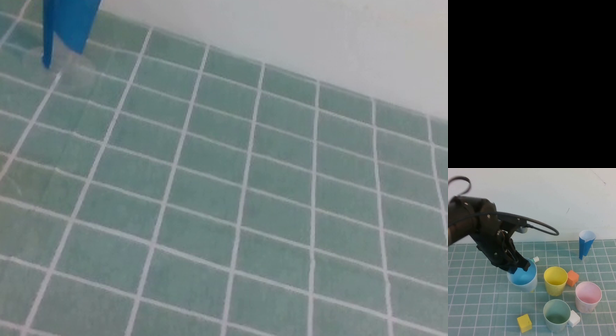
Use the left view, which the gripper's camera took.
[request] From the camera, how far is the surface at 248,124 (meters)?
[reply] 0.562 m
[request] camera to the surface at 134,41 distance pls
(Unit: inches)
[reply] 23.6 in
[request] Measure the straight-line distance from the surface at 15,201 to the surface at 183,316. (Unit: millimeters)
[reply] 120 mm
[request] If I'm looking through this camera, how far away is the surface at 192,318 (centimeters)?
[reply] 40.4 cm
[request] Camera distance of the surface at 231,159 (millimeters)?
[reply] 523 mm
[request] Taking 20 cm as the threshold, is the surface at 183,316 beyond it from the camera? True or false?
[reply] True
